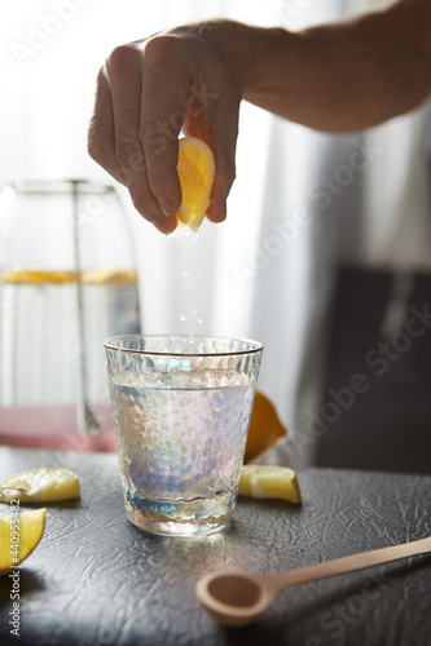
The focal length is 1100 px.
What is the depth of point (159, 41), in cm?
61.5
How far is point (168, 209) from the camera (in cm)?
59.6
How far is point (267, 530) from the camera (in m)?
0.570
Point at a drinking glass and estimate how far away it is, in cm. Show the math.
Position in the image: (180, 428)
Opposite edges: (177, 534), (183, 337)
Apparent span = sqrt((183 - 177)^2 + (534 - 337)^2) = 197 px
Real span ≈ 10.0 cm
Distance from the camera = focal length * real span / apparent span = 1100 * 10.0 / 197 = 55.8 cm
